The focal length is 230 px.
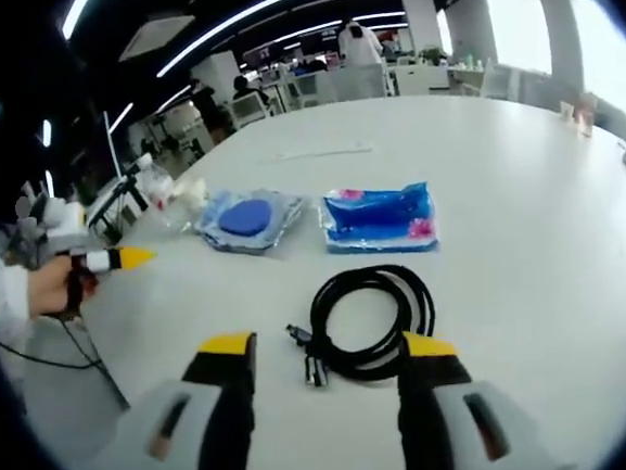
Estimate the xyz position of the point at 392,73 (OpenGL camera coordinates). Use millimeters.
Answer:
(948, 2008, -2165)

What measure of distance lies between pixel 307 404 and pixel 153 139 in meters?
6.19

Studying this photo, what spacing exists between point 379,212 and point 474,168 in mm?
216

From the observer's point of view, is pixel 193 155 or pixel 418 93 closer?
pixel 418 93

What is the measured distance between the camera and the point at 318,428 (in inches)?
5.12

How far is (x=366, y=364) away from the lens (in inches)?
6.31

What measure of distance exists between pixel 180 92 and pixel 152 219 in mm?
5638

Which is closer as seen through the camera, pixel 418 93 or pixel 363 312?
pixel 363 312

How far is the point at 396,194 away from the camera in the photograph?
250 millimetres

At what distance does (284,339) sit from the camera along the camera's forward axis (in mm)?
200

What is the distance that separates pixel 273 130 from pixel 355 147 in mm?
455

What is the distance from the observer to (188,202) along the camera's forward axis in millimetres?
369

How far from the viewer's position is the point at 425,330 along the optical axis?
0.535ft

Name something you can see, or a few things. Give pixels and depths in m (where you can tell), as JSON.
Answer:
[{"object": "coiled black cable", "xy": [371, 321]}, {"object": "smaller blue printed pouch", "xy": [381, 217], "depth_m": 0.263}]

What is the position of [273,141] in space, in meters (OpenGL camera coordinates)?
(-0.127, 0.297, -0.676)

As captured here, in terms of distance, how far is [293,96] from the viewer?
137.94 inches

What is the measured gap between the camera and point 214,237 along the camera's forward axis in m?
0.35

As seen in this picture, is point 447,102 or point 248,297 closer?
point 248,297
